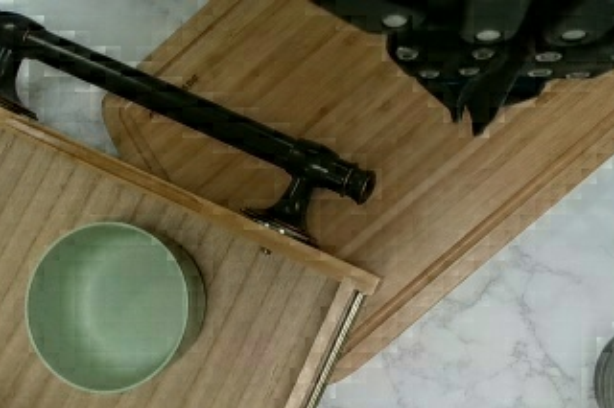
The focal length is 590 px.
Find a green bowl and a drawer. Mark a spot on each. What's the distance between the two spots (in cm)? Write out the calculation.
Green bowl: pixel (110, 307), depth: about 44.4 cm
Drawer: pixel (254, 336), depth: about 44.1 cm
Difference in the image plane: about 11.0 cm
Depth difference = 44.4 - 44.1 = 0.3 cm
Distance = sqrt(difference in the image plane^2 + depth difference^2) = sqrt(11.0^2 + 0.3^2) = 11.0 cm
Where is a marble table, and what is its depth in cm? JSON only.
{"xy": [559, 317], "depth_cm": 45.4}
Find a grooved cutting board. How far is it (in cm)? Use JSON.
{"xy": [436, 192], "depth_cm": 45.6}
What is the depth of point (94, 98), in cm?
48.8
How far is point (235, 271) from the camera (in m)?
0.45
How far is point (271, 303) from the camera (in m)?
0.44
